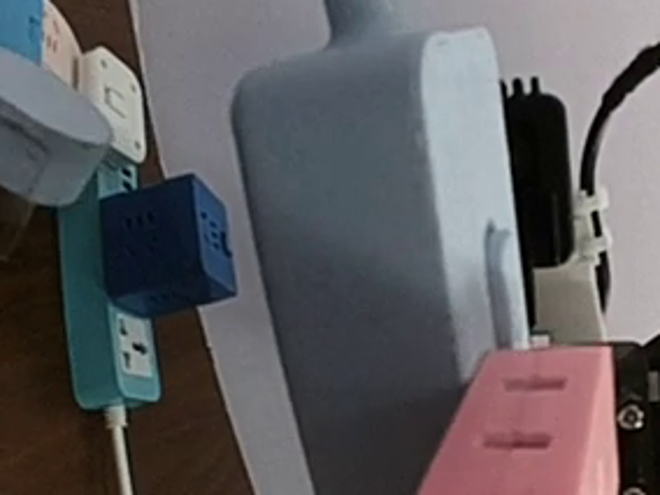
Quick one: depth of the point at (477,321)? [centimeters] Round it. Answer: approx. 10 centimeters
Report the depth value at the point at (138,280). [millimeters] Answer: approx. 417 millimeters
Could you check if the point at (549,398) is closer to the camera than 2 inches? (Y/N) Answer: N
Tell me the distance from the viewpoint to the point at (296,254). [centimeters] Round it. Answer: approx. 10 centimeters
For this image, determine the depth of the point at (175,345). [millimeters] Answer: approx. 565 millimeters
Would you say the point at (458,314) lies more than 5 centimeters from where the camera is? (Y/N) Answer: Y
